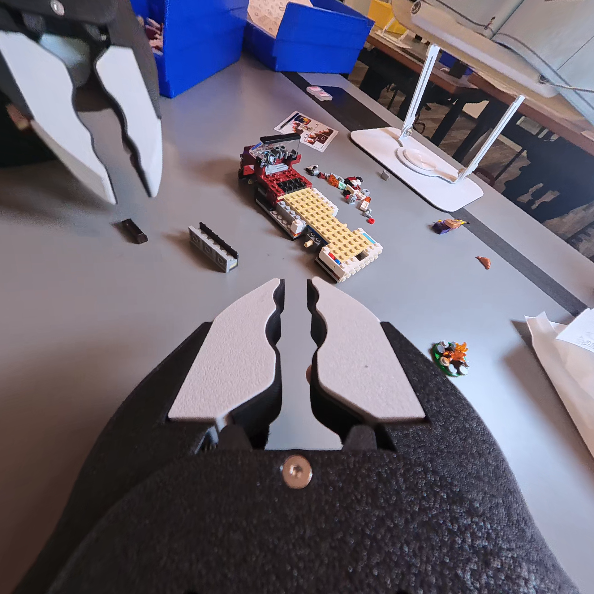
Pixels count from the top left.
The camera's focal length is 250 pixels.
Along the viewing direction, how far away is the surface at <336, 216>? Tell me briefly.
0.301 metres, roughly.
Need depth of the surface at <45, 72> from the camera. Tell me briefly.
0.147 metres, roughly.
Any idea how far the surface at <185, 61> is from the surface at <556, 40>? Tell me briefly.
~0.425 metres
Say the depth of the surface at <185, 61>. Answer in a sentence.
It's 0.343 metres away.
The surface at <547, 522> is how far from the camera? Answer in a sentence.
The depth is 0.171 metres.
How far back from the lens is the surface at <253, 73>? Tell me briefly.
Maybe 0.486 metres.
